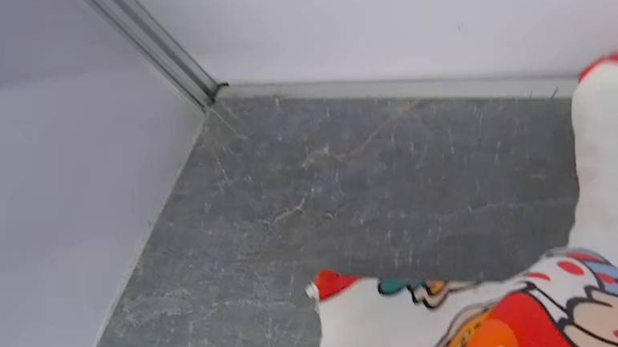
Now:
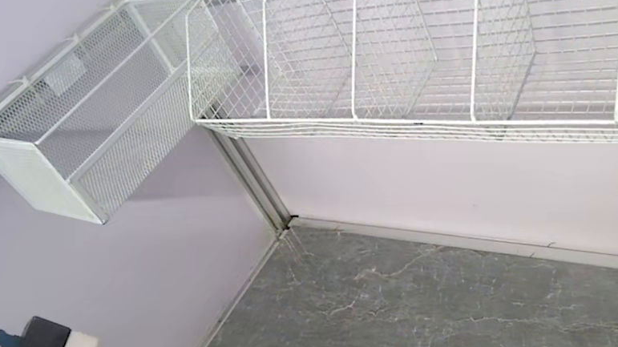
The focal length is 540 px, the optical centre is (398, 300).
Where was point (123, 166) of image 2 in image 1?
out of view
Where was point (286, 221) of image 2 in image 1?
[212, 94]
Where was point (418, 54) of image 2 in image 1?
out of view
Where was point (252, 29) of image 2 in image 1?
out of view
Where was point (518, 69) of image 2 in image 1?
out of view
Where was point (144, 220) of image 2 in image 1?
out of view
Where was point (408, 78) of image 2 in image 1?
out of view
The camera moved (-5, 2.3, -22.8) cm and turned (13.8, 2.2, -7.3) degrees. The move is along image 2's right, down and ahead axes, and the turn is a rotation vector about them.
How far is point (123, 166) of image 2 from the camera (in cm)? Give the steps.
Match in image 1: out of view, so can't triangulate
Estimated depth ~ 59.1 cm
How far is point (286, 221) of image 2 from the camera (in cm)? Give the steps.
Match in image 1: (212, 94)
Lens distortion: small, but non-square pixels can throw off triangulation
Estimated depth ~ 99.5 cm
